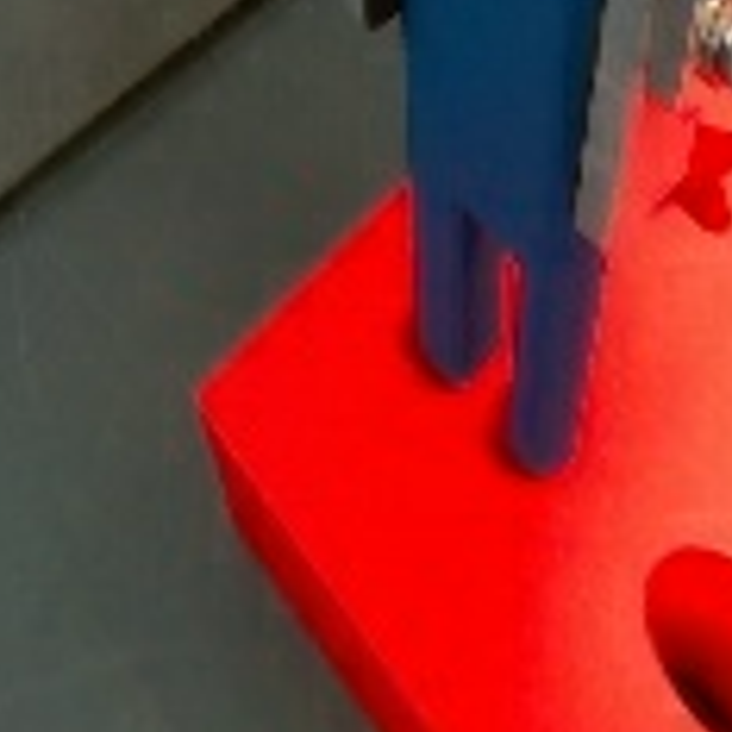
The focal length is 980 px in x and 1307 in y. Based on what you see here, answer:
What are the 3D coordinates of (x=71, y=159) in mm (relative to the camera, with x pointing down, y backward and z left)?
(-50, -316, 93)

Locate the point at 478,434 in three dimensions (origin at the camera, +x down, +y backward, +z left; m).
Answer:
(0.011, -0.210, -0.024)

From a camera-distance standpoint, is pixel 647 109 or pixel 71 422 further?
pixel 71 422

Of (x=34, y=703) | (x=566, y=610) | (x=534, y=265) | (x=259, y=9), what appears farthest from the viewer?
(x=259, y=9)

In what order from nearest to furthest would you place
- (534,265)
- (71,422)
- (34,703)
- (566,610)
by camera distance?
(534,265) → (566,610) → (34,703) → (71,422)

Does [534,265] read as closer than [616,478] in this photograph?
Yes

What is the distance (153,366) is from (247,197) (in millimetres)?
51

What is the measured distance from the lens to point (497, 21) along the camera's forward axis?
0.134 meters

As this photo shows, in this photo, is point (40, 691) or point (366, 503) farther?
point (40, 691)

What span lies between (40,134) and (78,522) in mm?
96

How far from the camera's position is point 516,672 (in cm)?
18.9

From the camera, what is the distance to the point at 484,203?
0.161 meters

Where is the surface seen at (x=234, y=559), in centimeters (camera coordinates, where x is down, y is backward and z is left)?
(3.7, -25.7, 3.3)

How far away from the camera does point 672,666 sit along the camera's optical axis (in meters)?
0.220

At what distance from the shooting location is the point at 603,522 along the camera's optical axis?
20.0 centimetres

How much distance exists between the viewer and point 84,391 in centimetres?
28.1

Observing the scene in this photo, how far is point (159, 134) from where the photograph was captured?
31.8 cm

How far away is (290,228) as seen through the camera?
0.979 ft

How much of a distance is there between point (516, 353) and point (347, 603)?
52 millimetres

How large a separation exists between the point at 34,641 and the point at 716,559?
0.536 feet

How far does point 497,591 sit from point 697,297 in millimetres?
72

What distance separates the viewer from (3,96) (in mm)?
297

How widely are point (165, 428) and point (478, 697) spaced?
119 mm
